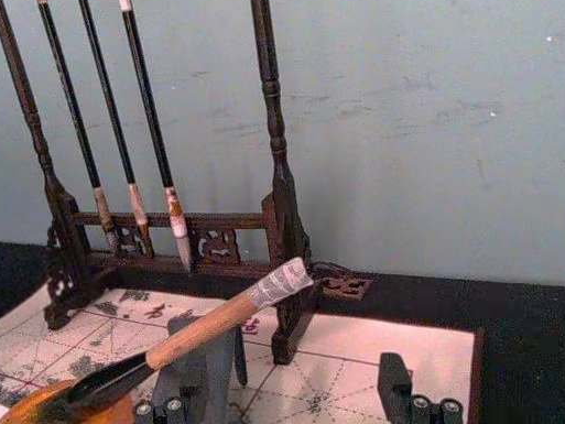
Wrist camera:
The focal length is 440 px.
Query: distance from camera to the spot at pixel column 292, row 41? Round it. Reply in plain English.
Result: The spot at pixel column 292, row 41 sits about 41 centimeters away.
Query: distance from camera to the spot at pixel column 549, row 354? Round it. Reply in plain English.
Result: The spot at pixel column 549, row 354 sits about 31 centimeters away.
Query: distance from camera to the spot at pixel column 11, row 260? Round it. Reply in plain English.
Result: The spot at pixel column 11, row 260 sits about 63 centimeters away.
